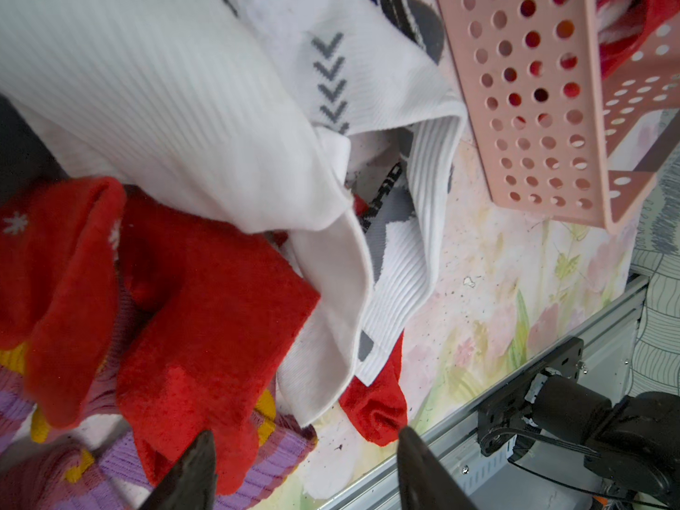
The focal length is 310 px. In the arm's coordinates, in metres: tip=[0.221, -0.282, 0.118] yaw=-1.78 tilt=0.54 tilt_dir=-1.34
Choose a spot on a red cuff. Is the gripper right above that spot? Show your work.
Red cuff: pixel (204, 336)
Going straight down, the gripper lands at: (270, 392)
Offset right in the picture ≈ -0.021 m
Offset up in the picture ≈ 0.021 m
Picture right, in the arm's axes = (cos(yaw), sin(yaw)) = (cos(-1.78), sin(-1.78)) = (-0.208, -0.978)
Picture up, in the arm's axes = (-sin(yaw), cos(yaw)) = (0.978, -0.208)
Move = offset right · picture right + offset up · picture up = -0.021 · (-0.208, -0.978) + 0.021 · (0.978, -0.208) = (0.025, 0.016) m
Goal = tip + move = (0.221, -0.282) + (0.025, 0.016) = (0.246, -0.266) m
Length of the move = √(0.025² + 0.016²) = 0.030 m
Lined up (within 0.02 m)? 0.030 ≥ 0.02, so no
